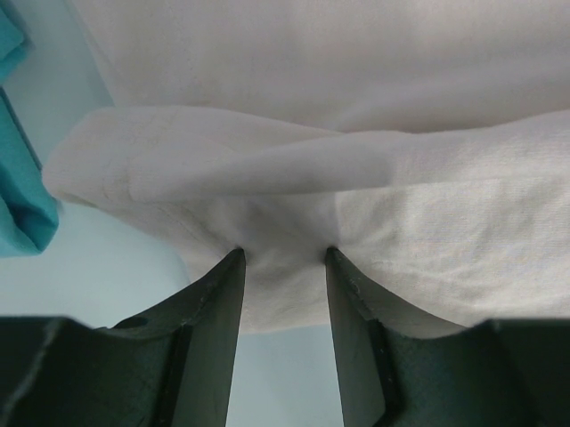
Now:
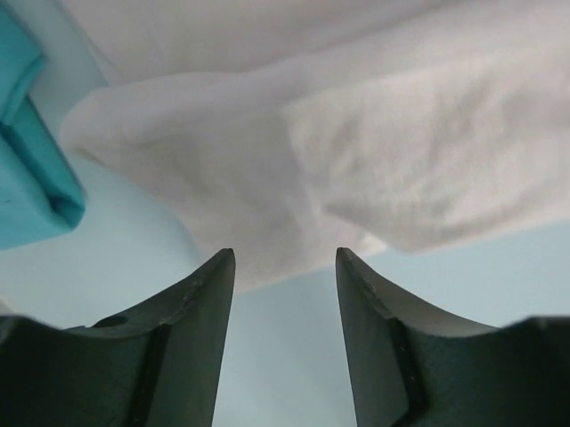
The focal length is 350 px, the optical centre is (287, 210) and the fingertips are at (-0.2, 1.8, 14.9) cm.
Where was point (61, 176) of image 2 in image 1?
[33, 186]
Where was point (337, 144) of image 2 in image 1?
[377, 215]
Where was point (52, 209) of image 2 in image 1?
[15, 225]
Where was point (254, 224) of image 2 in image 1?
[260, 270]
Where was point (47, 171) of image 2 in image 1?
[14, 178]
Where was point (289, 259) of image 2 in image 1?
[291, 310]
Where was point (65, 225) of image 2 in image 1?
[31, 246]
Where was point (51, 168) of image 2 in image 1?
[20, 176]
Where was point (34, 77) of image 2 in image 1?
[12, 69]
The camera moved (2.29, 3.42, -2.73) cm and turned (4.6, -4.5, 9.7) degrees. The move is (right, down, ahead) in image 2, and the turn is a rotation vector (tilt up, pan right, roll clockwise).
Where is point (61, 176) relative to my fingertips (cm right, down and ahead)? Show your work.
In image 1: (33, 186)
Lens distortion: small
Without the rotation = (33, 186) rotated by (-4.6, 4.5, -9.7) degrees = (74, 253)
Parallax in y = 253 - 176 = 77 px
Pixels from centre = 253 - 210 = 43 px
Depth = (focal length · move down - pixels from centre · move ahead) / parallax = (350 · 3.42 - 43 · (-2.73)) / 77 = (1197 - (-117.39)) / 77 = 1314.39 / 77 = 17.1 cm
Right of the camera = (x - centre x) · depth / focal length = (61 - 287) · 17.1 / 350 = -11.0 cm
Down from the camera = (y - centre y) · depth / focal length = (176 - 210) · 17.1 / 350 = -1.7 cm
Offset = (right, down, depth) - fingertips = (-11.0, -1.7, 17.1) - (-0.2, 1.8, 14.9) = (-10.8, -3.5, 2.2) cm
Would closing now pinch that exact spot? no
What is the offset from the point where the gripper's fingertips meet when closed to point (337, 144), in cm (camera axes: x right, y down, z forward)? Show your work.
In image 1: (377, 215)
Lens distortion: small
Without the rotation = (377, 215) rotated by (-4.6, 4.5, -9.7) degrees = (409, 225)
Parallax in y = 225 - 144 = 81 px
Pixels from centre = 225 - 210 = 15 px
Depth = (focal length · move down - pixels from centre · move ahead) / parallax = (350 · 3.42 - 15 · (-2.73)) / 81 = (1197 - (-40.95)) / 81 = 1237.95 / 81 = 15.3 cm
Right of the camera = (x - centre x) · depth / focal length = (337 - 287) · 15.3 / 350 = 2.2 cm
Down from the camera = (y - centre y) · depth / focal length = (144 - 210) · 15.3 / 350 = -2.9 cm
Offset = (right, down, depth) - fingertips = (2.2, -2.9, 15.3) - (-0.2, 1.8, 14.9) = (2.4, -4.7, 0.4) cm
Would closing now pinch that exact spot? no
